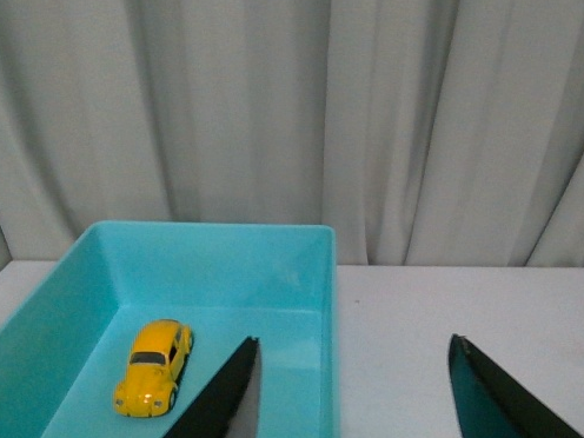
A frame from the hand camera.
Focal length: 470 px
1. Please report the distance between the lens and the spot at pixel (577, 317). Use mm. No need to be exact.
490
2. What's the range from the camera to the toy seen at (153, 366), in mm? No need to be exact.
391
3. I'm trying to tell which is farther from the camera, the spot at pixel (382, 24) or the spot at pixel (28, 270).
spot at pixel (28, 270)
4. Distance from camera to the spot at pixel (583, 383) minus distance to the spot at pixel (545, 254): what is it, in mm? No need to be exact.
-146
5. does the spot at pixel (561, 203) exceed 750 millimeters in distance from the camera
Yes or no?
No
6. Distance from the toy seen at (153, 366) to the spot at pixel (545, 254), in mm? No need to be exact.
466
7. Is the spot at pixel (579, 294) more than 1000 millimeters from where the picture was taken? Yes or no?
No
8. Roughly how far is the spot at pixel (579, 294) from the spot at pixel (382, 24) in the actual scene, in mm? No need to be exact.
375
